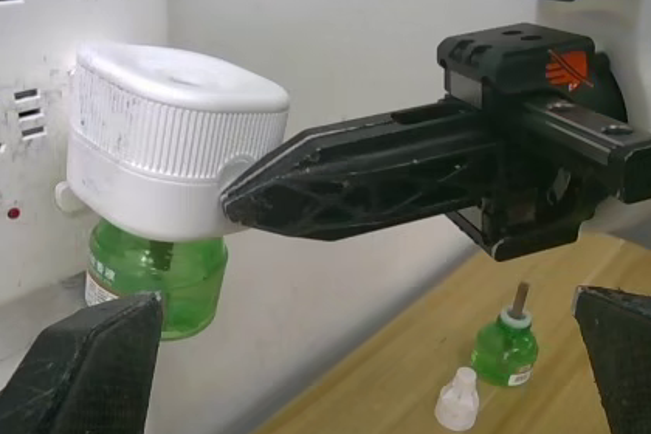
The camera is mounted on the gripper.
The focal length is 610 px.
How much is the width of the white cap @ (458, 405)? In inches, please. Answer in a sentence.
It's about 0.9 inches across.
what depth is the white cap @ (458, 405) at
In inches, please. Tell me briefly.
15.0 inches or so.
